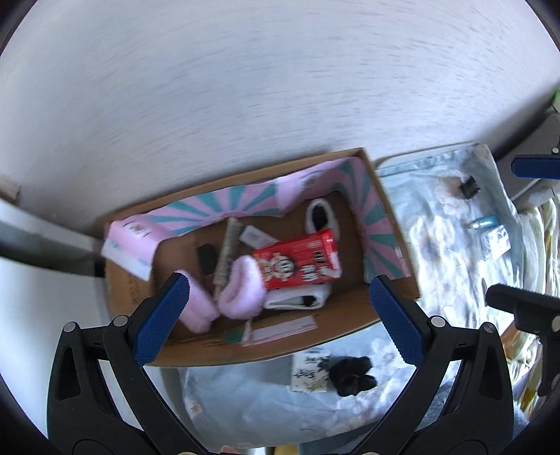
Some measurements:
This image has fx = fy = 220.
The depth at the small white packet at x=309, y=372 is 25.9 centimetres.
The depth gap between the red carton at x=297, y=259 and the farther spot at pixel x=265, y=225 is 7.6 centimetres.
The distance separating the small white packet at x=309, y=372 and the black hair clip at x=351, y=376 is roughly 6.1 centimetres.
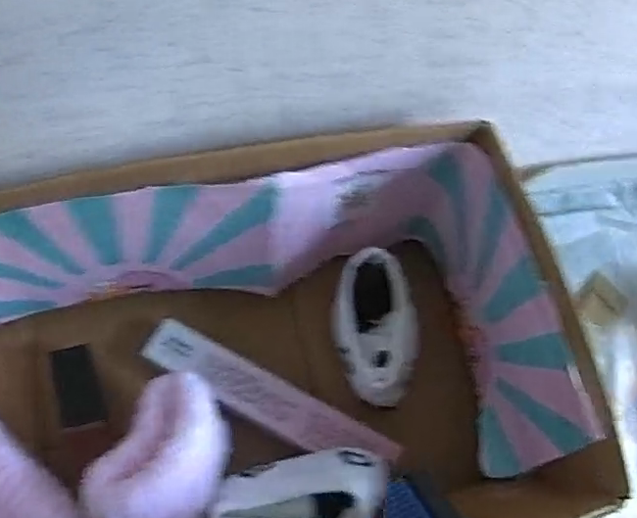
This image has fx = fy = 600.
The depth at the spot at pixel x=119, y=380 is 31.0 centimetres.
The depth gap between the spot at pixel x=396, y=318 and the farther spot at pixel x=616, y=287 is 6.6 centimetres.
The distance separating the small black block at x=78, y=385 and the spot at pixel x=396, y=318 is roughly 17.6 centimetres.
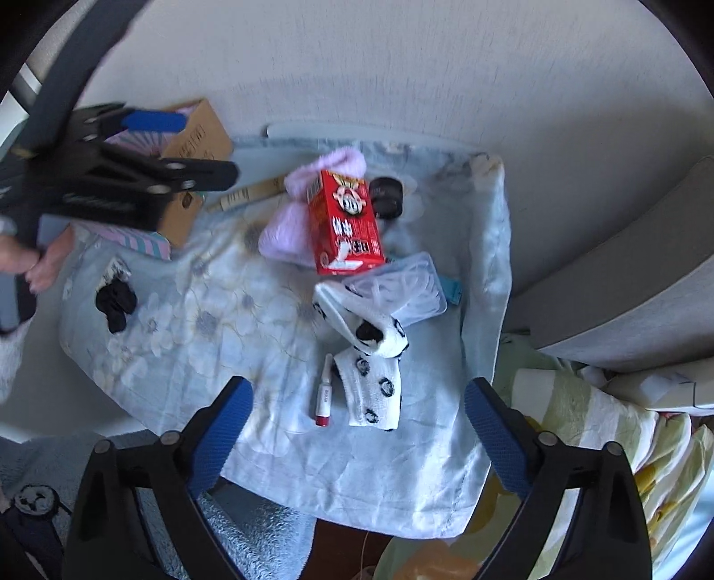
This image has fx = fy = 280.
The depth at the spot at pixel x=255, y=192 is 31.4 centimetres.
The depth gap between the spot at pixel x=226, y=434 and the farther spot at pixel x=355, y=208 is 16.2 centimetres.
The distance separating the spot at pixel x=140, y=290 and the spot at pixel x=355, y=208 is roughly 28.6 centimetres.
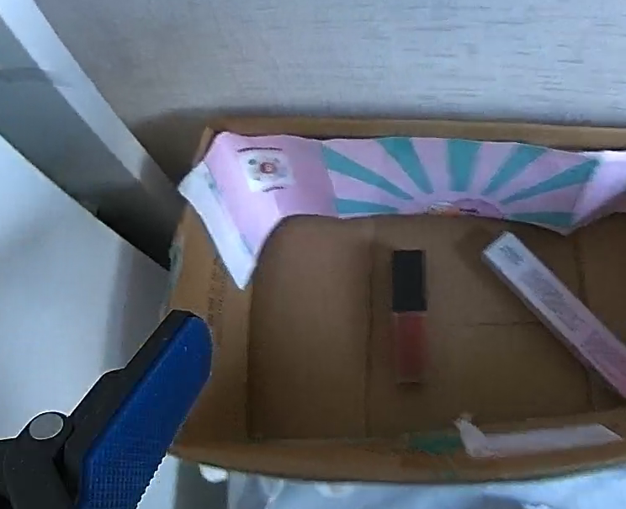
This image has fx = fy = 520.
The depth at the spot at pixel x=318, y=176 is 33.1 centimetres.
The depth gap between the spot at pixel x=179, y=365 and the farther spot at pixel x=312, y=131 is 19.7 centimetres.
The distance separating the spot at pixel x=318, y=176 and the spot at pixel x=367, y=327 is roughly 10.3 centimetres.
